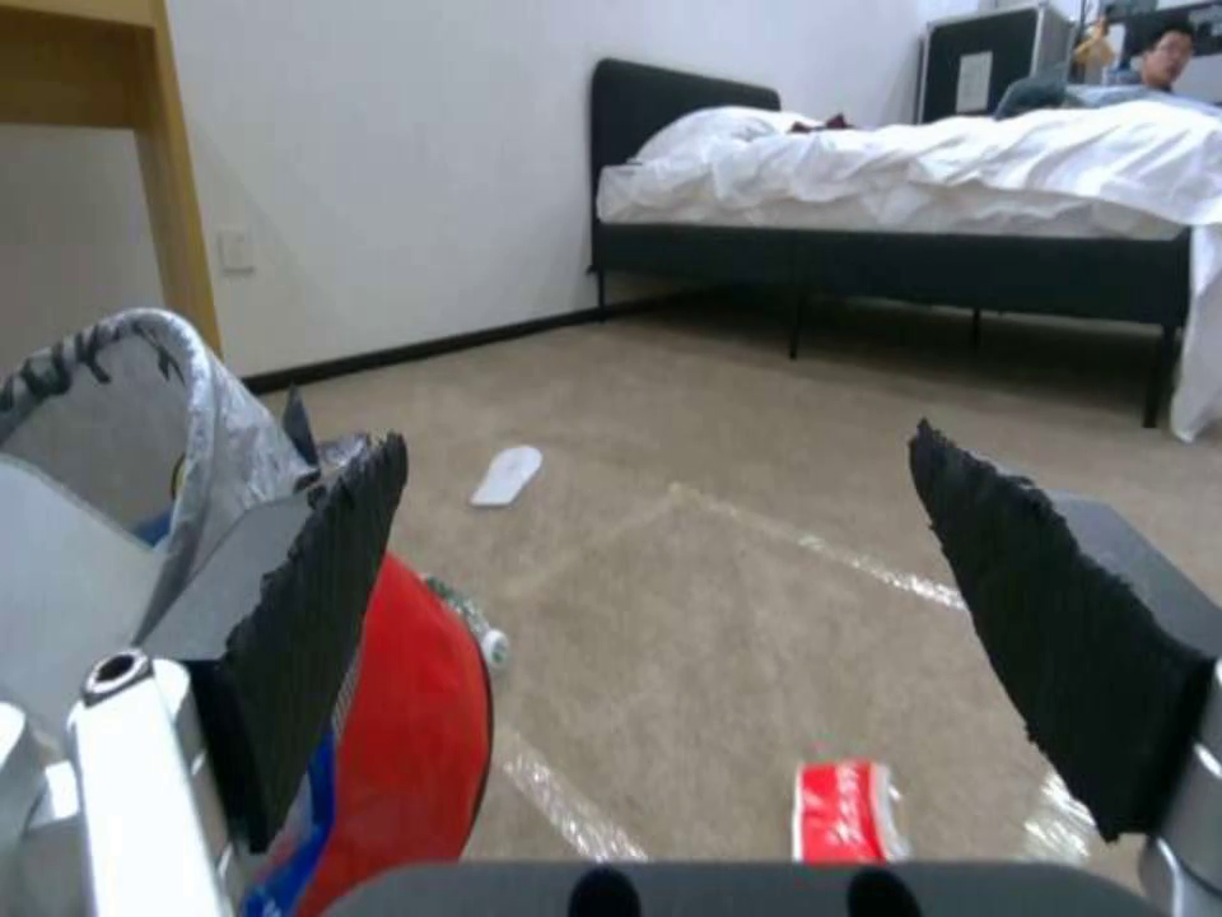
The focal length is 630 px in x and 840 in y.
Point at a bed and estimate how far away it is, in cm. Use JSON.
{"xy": [918, 190], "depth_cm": 174.4}
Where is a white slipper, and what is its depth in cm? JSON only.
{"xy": [505, 476], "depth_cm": 130.3}
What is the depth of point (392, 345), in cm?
220.2
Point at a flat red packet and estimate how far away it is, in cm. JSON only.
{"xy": [845, 808], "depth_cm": 54.5}
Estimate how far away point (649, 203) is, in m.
2.493
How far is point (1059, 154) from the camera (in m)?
1.500
